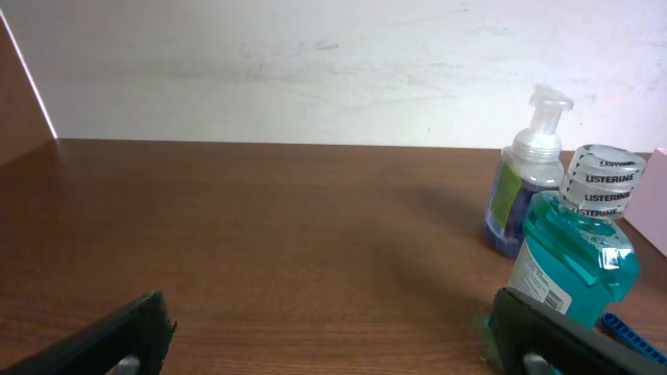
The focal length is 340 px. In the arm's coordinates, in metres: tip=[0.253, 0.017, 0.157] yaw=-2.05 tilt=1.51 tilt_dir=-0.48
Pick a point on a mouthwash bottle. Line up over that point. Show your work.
Mouthwash bottle: pixel (575, 270)
Spot straight below the gripper: below the image
Gap right in the image ~ 0.148 m
Gap up in the image ~ 0.086 m
Image right, in the arm's axes = (cos(yaw), sin(yaw)) = (cos(-2.05), sin(-2.05)) = (-0.461, -0.887)
Image up, in the arm's axes = (-sin(yaw), cos(yaw)) = (0.887, -0.461)
Move = gap right * image right + gap up * image up = 0.148 * (-0.461, -0.887) + 0.086 * (0.887, -0.461) = (0.008, -0.171) m
New position = tip + move = (0.253, 0.017) + (0.008, -0.171) = (0.261, -0.154) m
Distance to move = sqrt(0.008**2 + (-0.171)**2) = 0.171 m
Lined up to begin with (within 0.02 m)? 0.171 >= 0.02, so no
